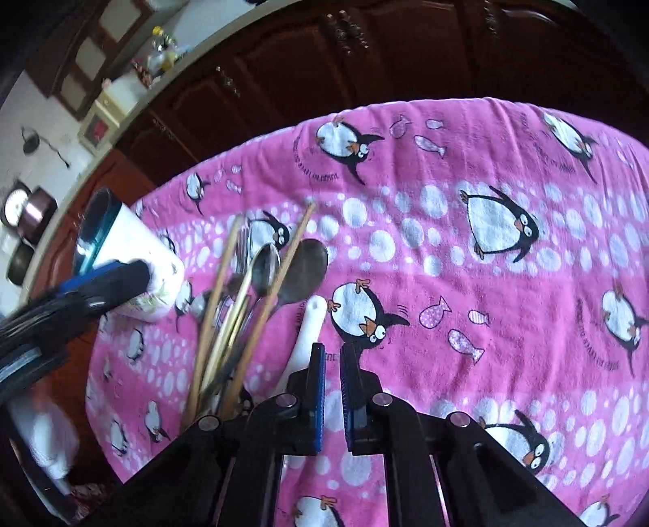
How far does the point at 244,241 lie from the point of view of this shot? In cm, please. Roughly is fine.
23 cm
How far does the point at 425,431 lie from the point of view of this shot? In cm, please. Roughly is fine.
6 cm
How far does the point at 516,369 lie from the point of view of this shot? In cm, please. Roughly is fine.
10 cm
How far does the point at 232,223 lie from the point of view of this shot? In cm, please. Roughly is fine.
25 cm
